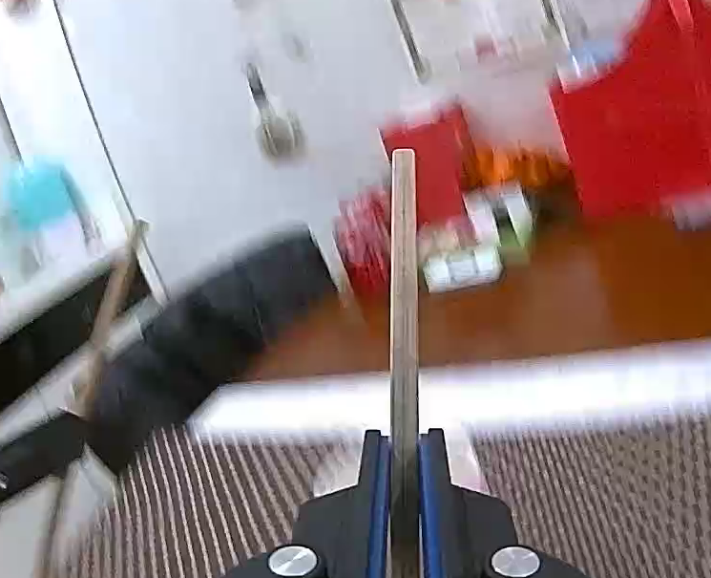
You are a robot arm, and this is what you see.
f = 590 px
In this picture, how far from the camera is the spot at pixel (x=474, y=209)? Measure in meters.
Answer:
0.905 m
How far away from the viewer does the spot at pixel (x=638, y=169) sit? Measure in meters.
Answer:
0.729 m
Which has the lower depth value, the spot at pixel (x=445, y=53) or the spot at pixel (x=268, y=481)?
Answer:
the spot at pixel (x=268, y=481)
